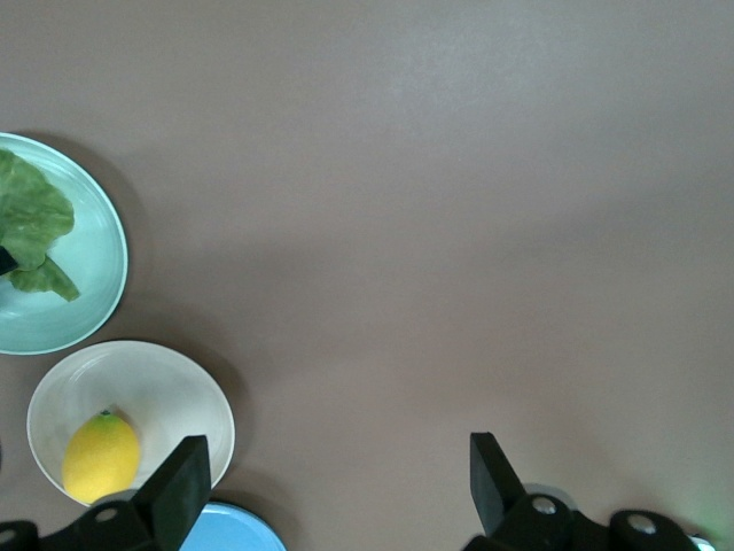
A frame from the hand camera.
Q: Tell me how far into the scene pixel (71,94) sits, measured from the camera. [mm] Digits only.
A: 386
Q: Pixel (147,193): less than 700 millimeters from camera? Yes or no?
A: Yes
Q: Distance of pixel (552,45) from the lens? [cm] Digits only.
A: 41
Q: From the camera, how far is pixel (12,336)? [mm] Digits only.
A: 414
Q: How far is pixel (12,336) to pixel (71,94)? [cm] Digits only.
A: 23
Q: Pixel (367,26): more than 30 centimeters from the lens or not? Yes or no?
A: Yes
